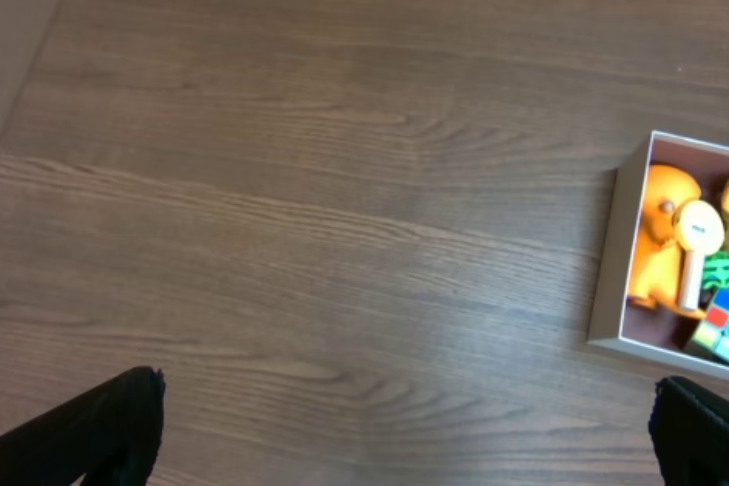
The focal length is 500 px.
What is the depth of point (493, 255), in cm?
51.9
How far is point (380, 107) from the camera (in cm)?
57.0
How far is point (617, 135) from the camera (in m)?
0.549
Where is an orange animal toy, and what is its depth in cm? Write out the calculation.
Position in the image: (672, 185)
Endpoints: (666, 165), (666, 307)
Apparent span = 307 - 165 = 142 px
True span ≈ 13.4 cm
Distance from the camera = focal length · true span / apparent span = 500 · 13.4 / 142 = 47.2 cm
